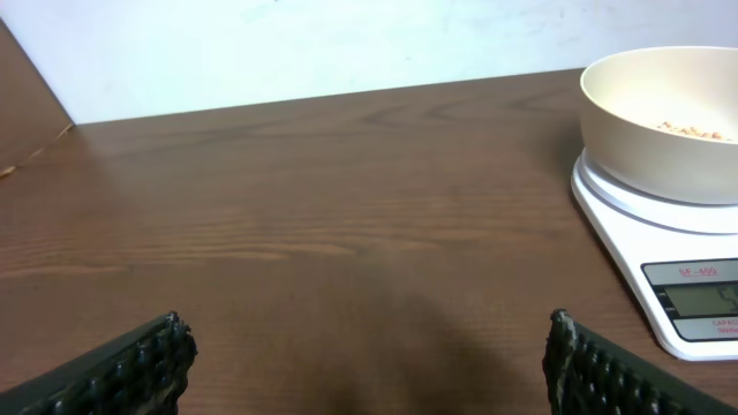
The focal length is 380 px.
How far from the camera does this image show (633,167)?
267 mm

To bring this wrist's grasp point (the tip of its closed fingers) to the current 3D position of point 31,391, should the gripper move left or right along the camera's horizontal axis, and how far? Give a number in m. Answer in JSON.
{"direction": "left", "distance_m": 0.052}

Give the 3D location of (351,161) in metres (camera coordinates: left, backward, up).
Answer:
(0.024, -0.441, 0.054)

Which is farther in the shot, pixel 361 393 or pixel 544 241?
pixel 544 241

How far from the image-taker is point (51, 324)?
1.003ft

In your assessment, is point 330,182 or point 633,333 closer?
point 633,333

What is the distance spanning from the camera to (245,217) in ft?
1.263

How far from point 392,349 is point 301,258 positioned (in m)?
0.120

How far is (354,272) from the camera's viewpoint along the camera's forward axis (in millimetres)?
309

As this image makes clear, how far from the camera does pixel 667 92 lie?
340 millimetres

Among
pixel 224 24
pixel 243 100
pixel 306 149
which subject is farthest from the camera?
pixel 243 100

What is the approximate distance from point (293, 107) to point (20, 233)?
1.208 ft

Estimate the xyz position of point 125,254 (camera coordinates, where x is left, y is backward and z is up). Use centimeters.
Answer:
(24.1, -36.3, -4.5)

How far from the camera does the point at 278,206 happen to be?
390mm

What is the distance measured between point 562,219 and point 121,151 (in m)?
0.578

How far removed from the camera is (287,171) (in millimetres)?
442

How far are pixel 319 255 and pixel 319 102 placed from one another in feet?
1.089

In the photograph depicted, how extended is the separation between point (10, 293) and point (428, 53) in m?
0.564

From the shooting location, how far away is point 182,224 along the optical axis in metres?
0.388

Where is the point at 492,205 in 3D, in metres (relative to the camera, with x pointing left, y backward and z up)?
(-0.114, -0.352, 0.002)

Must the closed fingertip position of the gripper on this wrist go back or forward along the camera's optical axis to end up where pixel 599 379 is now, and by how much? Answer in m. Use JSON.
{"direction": "back", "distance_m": 0.019}

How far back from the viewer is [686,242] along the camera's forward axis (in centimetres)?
26.3

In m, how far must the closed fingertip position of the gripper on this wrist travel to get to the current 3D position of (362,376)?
0.164

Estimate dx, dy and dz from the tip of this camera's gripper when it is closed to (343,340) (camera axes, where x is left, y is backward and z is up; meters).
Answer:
(0.019, -0.168, -0.060)

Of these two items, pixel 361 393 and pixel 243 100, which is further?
pixel 243 100

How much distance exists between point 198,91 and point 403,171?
394 millimetres

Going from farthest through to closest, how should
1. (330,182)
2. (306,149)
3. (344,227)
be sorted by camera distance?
1. (306,149)
2. (330,182)
3. (344,227)
